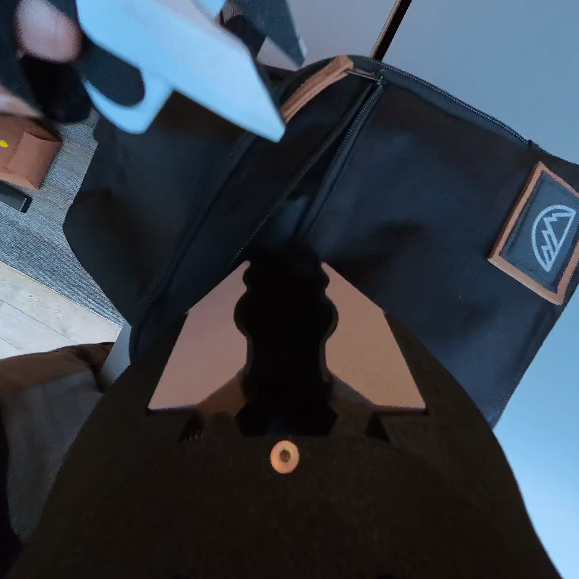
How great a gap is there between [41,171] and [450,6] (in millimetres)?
1677

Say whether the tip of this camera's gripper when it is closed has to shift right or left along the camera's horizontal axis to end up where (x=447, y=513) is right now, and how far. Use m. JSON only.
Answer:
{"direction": "right", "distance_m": 0.028}

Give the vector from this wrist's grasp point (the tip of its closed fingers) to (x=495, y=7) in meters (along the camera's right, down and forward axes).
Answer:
(0.294, -0.387, 0.194)

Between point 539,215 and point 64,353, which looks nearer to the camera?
point 539,215

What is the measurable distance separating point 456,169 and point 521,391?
1.150 ft

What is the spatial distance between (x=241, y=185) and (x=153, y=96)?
6.4 centimetres

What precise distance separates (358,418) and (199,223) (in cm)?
13.9

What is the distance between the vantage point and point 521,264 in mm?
126

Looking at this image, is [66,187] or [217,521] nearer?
[217,521]

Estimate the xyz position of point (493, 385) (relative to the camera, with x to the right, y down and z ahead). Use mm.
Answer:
(110, 52, 131)

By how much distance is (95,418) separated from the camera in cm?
6.0

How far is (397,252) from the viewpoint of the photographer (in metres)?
0.135

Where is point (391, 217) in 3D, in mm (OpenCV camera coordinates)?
(59, -41, 139)

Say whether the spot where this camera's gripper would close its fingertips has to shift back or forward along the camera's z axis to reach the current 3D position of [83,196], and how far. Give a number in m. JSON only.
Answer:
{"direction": "forward", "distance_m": 0.089}

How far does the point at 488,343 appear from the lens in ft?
0.421

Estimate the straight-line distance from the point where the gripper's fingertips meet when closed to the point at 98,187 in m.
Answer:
0.220

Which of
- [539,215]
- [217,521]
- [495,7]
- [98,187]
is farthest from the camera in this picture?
[495,7]

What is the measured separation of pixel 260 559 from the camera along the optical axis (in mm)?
38

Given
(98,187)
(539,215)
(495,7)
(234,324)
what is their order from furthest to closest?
(495,7)
(98,187)
(539,215)
(234,324)

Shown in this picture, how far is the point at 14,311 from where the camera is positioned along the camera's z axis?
3.956 ft

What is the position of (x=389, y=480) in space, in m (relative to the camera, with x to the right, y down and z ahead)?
(0.019, 0.036, 0.046)

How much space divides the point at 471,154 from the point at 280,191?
4.35 inches

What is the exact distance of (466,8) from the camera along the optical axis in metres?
0.350

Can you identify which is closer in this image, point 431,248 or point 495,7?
point 431,248

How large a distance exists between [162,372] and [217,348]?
17 mm

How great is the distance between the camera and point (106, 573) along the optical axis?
37 mm

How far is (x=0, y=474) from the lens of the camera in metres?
0.229
